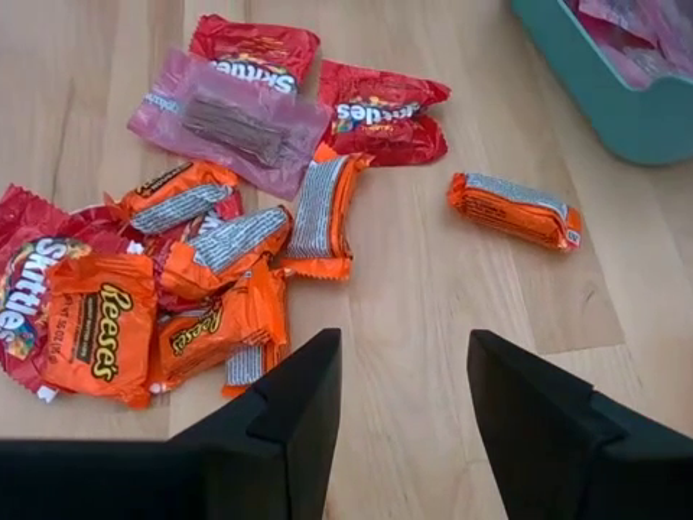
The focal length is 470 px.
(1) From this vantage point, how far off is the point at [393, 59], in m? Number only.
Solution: 0.312
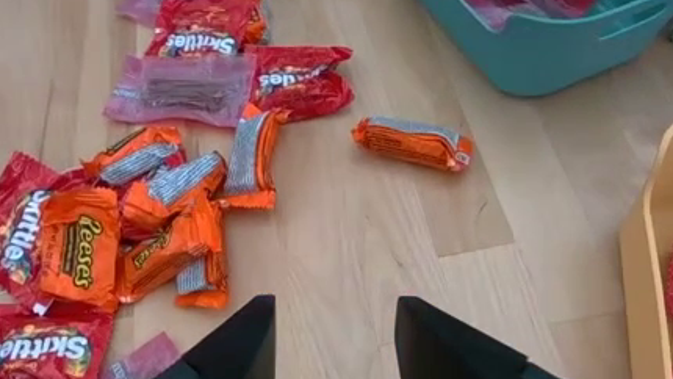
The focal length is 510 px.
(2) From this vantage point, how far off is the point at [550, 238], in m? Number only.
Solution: 0.312
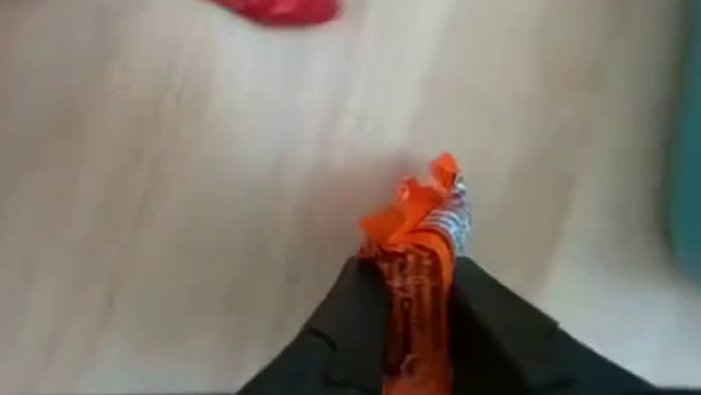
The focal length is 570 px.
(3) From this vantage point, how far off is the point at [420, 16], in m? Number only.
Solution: 0.118
